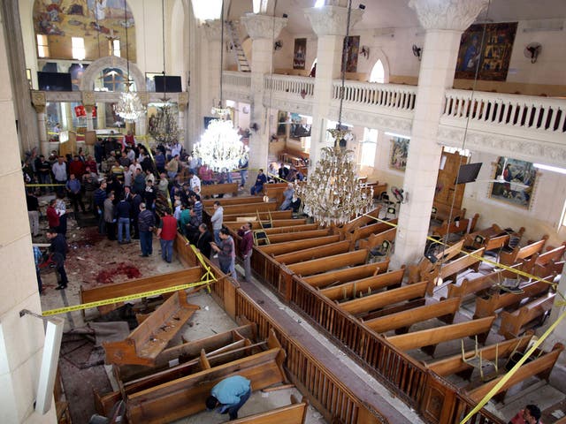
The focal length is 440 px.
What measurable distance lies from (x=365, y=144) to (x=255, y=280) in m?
10.9

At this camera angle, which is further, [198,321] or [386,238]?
[386,238]

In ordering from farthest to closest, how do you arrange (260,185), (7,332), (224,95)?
1. (224,95)
2. (260,185)
3. (7,332)

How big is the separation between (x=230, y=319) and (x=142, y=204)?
3.66 metres

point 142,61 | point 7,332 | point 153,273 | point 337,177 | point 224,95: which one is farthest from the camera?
point 142,61

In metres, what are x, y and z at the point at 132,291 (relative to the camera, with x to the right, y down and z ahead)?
(-2.89, 1.53, 8.47)

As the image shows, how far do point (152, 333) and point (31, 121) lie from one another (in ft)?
44.5

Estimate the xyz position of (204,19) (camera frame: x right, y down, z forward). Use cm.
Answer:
(-338, -832, 1912)

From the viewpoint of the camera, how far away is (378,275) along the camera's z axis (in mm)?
9414

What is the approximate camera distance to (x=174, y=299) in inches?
330

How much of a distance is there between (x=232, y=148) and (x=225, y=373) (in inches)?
225

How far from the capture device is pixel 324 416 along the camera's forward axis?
641 centimetres

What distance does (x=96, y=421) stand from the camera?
548cm

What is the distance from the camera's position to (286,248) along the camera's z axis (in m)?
10.8

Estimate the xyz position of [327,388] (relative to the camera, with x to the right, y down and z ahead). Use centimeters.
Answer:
(63, 249, 625)

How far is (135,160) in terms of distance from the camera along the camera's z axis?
16281 mm

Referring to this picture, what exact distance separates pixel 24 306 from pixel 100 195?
880cm

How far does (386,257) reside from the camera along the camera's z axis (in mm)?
11781

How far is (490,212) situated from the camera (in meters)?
14.7

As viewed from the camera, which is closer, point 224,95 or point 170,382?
point 170,382

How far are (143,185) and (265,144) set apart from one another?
227 inches

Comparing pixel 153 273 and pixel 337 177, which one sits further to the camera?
pixel 153 273

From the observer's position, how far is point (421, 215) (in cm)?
1103
